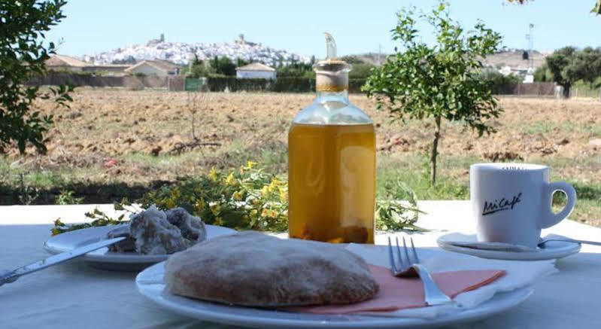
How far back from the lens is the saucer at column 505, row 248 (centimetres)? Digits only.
113.0
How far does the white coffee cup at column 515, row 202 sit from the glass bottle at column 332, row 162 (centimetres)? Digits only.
20.3
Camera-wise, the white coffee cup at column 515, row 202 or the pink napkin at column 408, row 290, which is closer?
pink napkin
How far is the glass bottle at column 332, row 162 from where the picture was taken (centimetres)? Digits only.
113.8
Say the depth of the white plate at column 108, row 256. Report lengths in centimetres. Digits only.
105.8
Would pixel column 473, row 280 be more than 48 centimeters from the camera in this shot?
yep
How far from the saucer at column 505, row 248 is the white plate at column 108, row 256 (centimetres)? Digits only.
39.8
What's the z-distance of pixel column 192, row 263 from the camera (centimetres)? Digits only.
90.7
